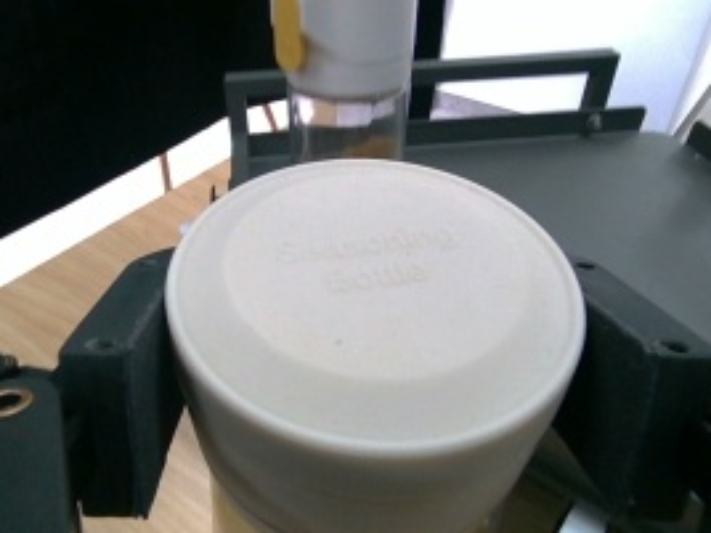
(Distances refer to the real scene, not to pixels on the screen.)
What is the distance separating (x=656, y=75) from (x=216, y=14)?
4.231 feet

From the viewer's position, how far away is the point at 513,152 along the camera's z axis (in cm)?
36.5

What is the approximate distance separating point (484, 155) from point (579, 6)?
166.2cm

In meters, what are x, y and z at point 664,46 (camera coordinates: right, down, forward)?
(0.884, -0.634, 1.716)

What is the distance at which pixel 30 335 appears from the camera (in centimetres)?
38.2

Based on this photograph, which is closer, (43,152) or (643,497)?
(643,497)

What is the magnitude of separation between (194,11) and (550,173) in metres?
1.171

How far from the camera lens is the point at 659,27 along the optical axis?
1699mm

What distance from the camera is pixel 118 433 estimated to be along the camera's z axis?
0.066 metres

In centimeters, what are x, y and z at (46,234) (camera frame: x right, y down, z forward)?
(-66.7, -6.8, 119.0)

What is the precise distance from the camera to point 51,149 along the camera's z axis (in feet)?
3.665

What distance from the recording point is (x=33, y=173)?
3.627 ft

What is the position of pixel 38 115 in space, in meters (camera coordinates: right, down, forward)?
(-0.615, -0.293, 1.062)

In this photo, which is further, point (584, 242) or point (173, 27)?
point (173, 27)

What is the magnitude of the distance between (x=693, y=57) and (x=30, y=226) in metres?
1.808

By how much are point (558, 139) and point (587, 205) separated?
0.263 feet

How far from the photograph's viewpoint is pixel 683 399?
7.0 centimetres

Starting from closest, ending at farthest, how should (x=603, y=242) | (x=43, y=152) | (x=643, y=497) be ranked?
(x=643, y=497)
(x=603, y=242)
(x=43, y=152)

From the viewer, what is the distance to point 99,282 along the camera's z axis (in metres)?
0.424

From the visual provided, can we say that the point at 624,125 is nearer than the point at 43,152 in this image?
Yes

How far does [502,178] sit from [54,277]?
33.5cm

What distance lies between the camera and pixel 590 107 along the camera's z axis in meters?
0.384

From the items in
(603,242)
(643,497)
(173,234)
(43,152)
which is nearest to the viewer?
(643,497)
